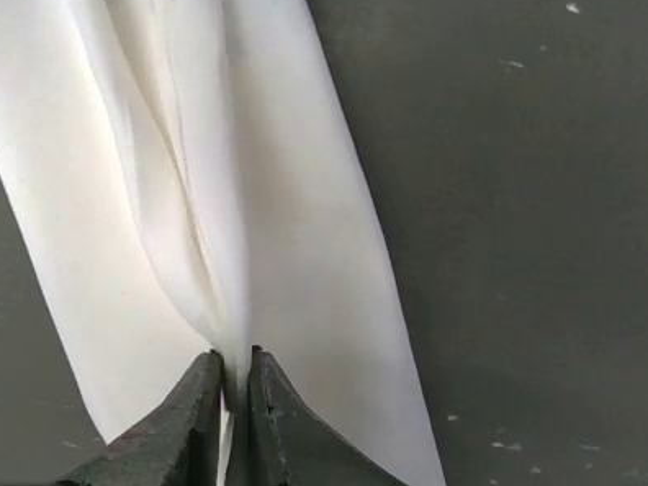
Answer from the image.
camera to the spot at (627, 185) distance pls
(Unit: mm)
approx. 157mm

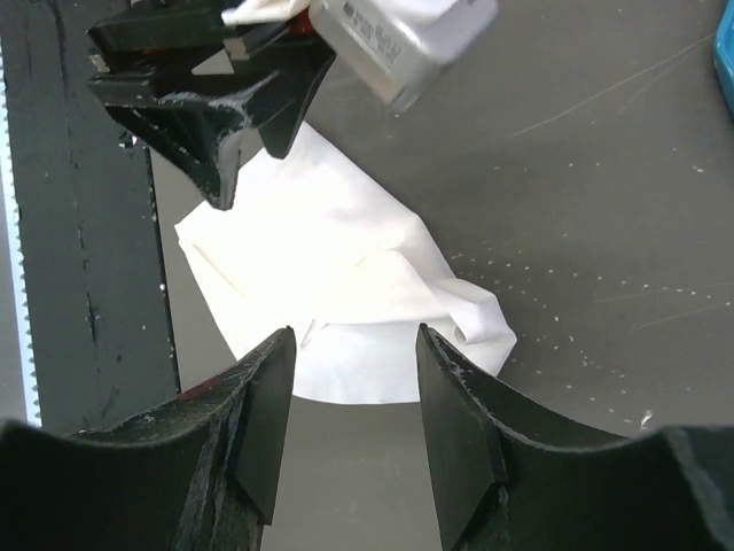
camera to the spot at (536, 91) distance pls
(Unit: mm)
approx. 301mm

